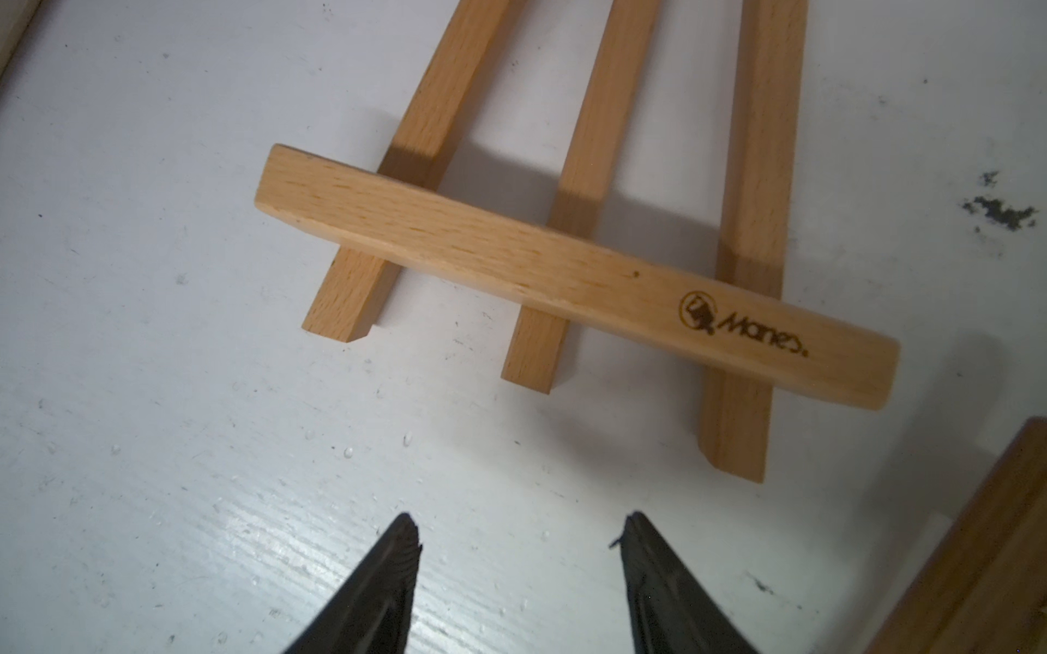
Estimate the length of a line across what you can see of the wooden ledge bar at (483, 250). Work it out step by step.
Real size ~ 19.0 cm
Edges: (261, 180), (892, 379)
Size in the image = sqrt((892 - 261)**2 + (379 - 180)**2) = 662 px
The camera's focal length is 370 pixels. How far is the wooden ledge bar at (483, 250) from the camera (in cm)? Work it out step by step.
Depth = focal length * real size / size in the image = 370 * 19.0 / 662 = 10.6 cm
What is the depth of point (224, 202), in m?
0.161
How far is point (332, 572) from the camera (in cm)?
14.4
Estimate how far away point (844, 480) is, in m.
0.144
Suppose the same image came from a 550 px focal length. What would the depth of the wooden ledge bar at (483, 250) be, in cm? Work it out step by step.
Depth = focal length * real size / size in the image = 550 * 19.0 / 662 = 15.8 cm
